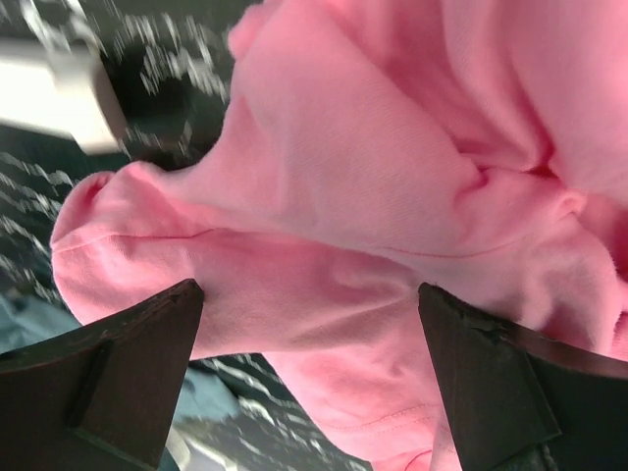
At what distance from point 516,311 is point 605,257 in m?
0.026

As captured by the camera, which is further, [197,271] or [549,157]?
[197,271]

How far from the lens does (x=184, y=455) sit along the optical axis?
56.6 centimetres

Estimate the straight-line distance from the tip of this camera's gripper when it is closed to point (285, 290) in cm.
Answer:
1.0

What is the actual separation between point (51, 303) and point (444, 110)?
0.466 meters

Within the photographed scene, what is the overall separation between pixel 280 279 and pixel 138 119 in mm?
95

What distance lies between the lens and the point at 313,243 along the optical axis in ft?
0.483

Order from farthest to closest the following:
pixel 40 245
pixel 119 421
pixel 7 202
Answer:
pixel 40 245 → pixel 7 202 → pixel 119 421

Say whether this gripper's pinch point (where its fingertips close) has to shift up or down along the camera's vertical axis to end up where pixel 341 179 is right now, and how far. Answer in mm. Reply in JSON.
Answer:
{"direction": "up", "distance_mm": 37}

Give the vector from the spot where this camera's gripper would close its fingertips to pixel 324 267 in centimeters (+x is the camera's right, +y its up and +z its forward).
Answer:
(0.5, 0.8, -0.2)

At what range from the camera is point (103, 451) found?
0.265ft

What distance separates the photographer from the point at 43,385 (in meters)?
0.062

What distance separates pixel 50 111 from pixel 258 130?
0.094 m

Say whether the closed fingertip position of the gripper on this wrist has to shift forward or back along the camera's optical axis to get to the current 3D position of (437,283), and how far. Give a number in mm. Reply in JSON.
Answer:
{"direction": "back", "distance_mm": 27}

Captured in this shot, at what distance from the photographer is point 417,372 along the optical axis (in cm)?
15.9

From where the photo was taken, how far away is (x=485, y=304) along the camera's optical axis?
10.9 centimetres

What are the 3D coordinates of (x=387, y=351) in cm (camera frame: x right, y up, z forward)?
(3.0, -4.7, 16.0)

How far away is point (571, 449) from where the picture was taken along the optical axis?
65 millimetres

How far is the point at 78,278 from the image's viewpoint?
16.4cm

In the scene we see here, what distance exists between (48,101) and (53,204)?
13.6 cm

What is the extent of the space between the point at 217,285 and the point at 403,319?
7.6cm

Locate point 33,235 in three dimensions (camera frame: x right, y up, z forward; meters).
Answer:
(-0.236, 0.003, 0.318)

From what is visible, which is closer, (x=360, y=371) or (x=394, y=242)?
(x=394, y=242)

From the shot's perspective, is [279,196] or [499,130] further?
[279,196]

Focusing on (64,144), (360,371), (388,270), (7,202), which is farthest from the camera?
(7,202)

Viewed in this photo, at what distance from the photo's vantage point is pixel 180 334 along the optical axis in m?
0.125

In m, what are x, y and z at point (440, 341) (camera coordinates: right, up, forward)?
(0.042, -0.034, 0.127)
